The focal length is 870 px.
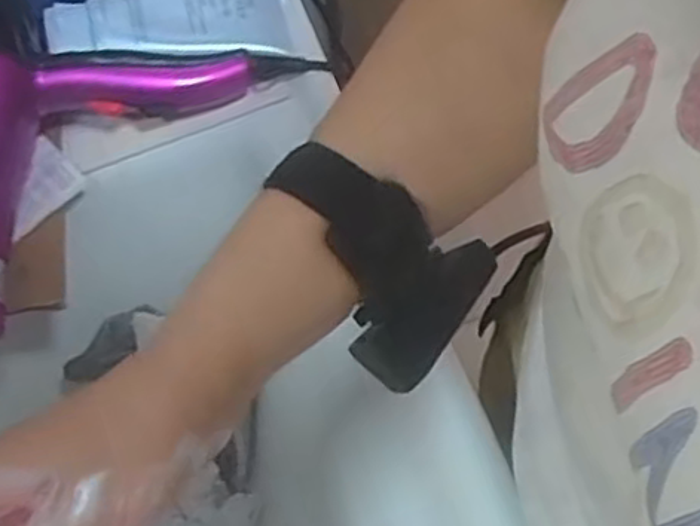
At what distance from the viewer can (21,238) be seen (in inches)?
21.93

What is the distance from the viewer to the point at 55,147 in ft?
1.921

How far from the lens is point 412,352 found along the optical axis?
373 millimetres

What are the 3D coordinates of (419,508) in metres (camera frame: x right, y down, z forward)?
(0.040, 0.140, 0.484)

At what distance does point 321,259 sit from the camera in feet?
1.094

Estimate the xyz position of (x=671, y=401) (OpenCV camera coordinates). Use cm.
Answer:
(6.6, 2.9, 17.7)

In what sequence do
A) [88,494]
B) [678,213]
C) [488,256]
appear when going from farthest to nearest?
1. [488,256]
2. [88,494]
3. [678,213]

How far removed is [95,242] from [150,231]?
0.126 feet

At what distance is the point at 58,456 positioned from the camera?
1.001 feet

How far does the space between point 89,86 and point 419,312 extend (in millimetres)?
307

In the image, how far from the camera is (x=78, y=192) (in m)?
0.572

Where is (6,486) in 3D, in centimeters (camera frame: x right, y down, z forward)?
(-12.4, 8.0, 30.5)

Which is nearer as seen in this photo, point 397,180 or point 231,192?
point 397,180

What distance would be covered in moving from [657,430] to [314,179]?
0.183 metres

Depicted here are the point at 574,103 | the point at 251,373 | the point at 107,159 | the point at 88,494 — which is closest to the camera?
the point at 574,103

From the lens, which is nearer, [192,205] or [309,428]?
[309,428]

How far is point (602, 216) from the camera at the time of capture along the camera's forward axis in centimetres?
19.1

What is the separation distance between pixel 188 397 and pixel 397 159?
11.7cm

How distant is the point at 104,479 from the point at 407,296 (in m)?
0.145

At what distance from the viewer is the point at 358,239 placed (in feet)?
1.087

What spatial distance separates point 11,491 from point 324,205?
155mm

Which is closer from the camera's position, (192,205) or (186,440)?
(186,440)

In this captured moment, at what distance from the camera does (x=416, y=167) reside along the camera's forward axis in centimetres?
32.9
